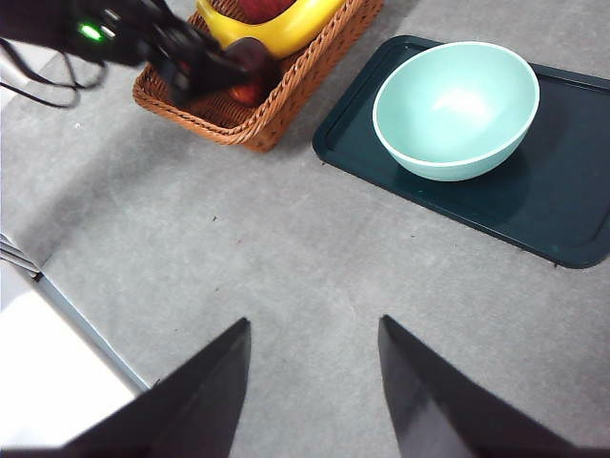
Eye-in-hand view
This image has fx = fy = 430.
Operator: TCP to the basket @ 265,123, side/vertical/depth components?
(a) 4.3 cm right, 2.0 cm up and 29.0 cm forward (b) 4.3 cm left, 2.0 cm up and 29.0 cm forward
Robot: b
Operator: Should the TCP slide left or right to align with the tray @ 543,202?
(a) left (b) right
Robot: b
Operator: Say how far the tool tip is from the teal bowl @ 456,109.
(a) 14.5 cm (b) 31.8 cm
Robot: b
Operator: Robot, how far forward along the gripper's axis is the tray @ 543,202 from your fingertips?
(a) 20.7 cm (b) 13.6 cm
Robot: a
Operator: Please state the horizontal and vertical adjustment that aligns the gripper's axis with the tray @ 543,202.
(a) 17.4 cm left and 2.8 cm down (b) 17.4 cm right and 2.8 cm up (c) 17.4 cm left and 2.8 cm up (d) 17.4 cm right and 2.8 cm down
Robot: d
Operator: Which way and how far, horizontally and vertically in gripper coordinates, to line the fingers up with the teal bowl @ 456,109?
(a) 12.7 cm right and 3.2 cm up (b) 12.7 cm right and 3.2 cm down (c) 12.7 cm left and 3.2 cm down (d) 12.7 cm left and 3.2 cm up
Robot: a
